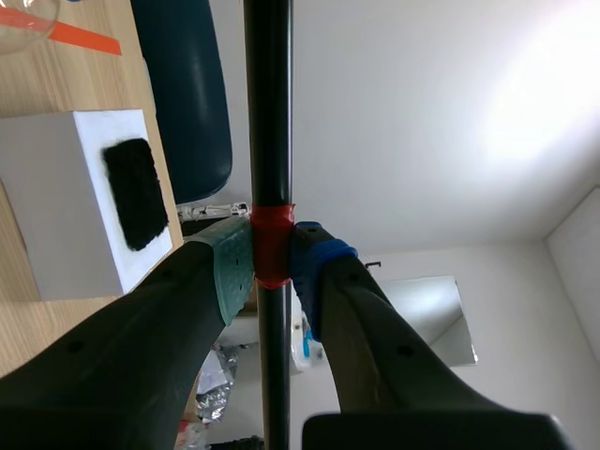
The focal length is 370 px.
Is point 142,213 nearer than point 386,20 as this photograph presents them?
Yes

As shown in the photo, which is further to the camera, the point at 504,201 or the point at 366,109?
the point at 504,201

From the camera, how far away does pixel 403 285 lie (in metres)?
2.715

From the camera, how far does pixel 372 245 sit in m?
2.720

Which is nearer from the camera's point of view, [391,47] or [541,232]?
[391,47]

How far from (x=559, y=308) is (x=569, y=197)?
83.6 cm

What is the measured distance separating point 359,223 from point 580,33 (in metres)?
1.481

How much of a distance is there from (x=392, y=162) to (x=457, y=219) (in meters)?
0.839

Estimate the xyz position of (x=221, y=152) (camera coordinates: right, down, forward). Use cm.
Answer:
(-16.3, -13.7, 70.9)

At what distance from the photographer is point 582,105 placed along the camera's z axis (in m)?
1.803

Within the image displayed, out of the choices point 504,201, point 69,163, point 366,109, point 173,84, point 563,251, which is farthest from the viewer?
point 563,251

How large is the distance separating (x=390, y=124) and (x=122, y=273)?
5.509ft

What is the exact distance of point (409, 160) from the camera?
6.629ft

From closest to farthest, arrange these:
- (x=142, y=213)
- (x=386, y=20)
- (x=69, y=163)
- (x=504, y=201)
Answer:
(x=69, y=163), (x=142, y=213), (x=386, y=20), (x=504, y=201)

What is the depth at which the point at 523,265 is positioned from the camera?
2817 millimetres

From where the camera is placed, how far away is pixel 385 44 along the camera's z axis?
1470mm

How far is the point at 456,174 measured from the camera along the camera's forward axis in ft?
7.063

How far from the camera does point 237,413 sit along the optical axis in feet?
7.691

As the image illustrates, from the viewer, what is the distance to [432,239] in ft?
8.952

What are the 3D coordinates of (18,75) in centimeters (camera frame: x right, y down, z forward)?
(-25.1, -12.9, 31.5)

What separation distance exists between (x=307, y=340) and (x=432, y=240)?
1.185m

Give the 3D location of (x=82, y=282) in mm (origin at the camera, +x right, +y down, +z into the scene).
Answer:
(-192, 51, 311)

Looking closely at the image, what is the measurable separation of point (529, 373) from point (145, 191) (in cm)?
288.8
